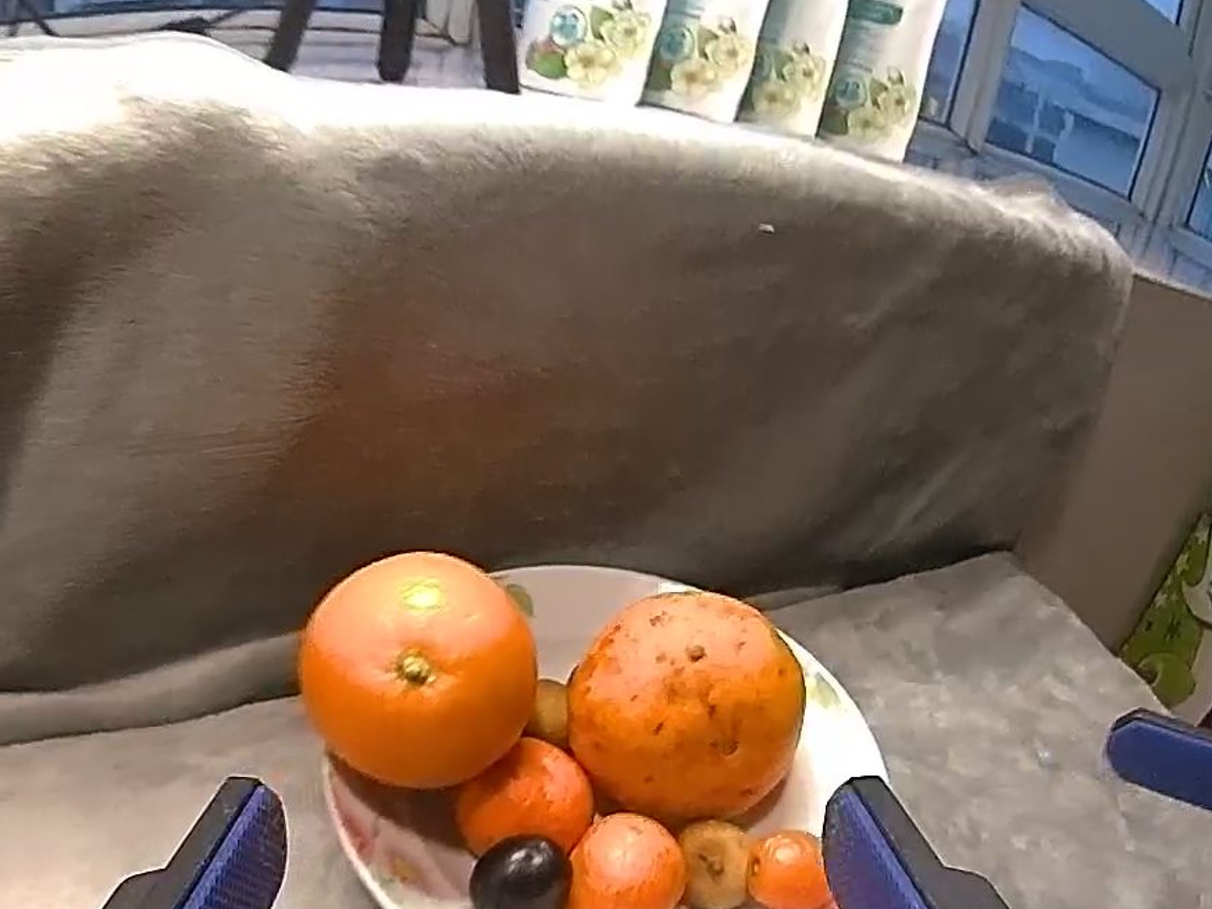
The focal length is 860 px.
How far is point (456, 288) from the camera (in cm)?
23.5
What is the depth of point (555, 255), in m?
0.24
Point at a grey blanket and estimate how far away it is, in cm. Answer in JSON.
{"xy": [18, 380], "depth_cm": 20.2}
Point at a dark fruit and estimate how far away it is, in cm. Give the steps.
Pixel: (520, 883)
Edge pixels: (470, 878), (568, 891)
Span in pixels = sqrt((568 - 470)**2 + (891 - 878)**2) = 99 px
True span ~ 2.6 cm
Distance = focal length * true span / span in pixels = 860 * 2.6 / 99 = 22.6 cm
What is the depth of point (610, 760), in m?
0.24
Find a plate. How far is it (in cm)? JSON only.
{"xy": [398, 838], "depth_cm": 22.9}
